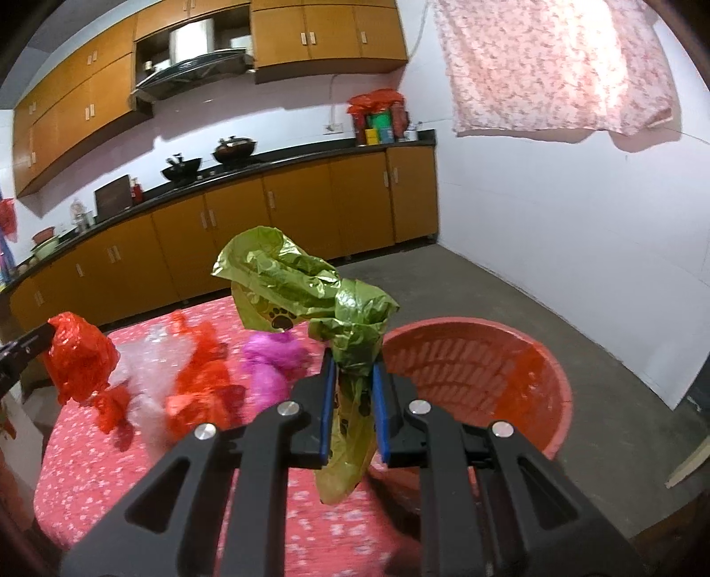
Measured from the camera, point (317, 179) is 1.56 m away.
Point (201, 282) lies at roughly 1.60 m from the camera.
Measured from the camera, point (370, 272) is 1.73 m away.
By my estimate, point (251, 301) is 0.14 m from the camera.
The distance separating point (132, 203) and point (370, 272) is roughly 1.99 m.
Point (132, 203) appears at a camera distance of 1.59 m.
